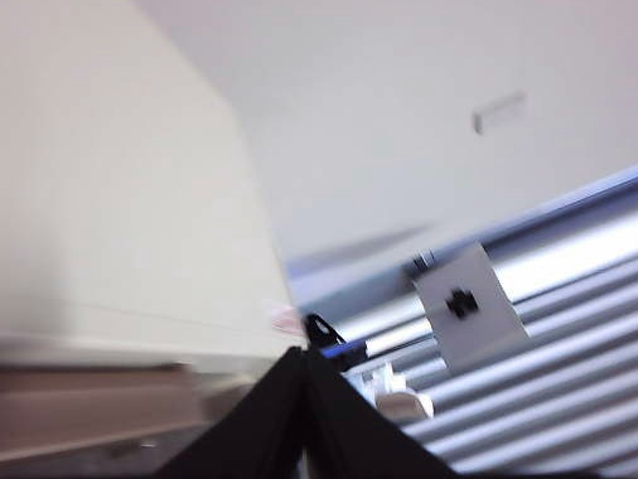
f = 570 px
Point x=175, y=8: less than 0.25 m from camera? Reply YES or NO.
NO
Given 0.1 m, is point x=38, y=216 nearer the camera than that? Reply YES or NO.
NO
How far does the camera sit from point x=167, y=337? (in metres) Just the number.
0.216
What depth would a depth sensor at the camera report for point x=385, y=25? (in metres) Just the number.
0.748
